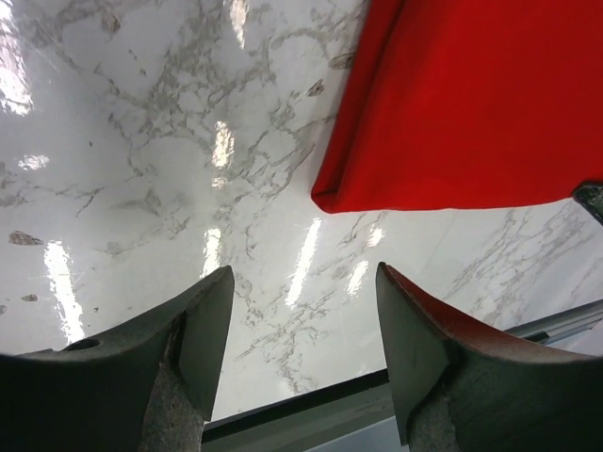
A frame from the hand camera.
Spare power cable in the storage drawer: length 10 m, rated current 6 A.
Question: The point seen at (452, 104) is how far from point (55, 206)?
Answer: It comes to 174 mm.

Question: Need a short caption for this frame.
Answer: Open gripper near red fabric on marble surface

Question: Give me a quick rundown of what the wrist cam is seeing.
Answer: A folded piece of red fabric lies on a glossy white and grey marble-patterned surface, running off the upper right of the frame. Two dark gripper fingers show at the bottom, with nothing between them but the surface. Bright light reflections are scattered over the surface, and a dark strip runs along its lower edge.

Question: What's the camera's distance to the point seen at (452, 104)?
Answer: Maybe 173 mm.

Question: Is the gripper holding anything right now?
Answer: No, it's empty.

Question: Can you tell how far point (184, 31) is from the camera?
Answer: 117 mm.

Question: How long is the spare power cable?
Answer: The spare power cable is 10 m long.

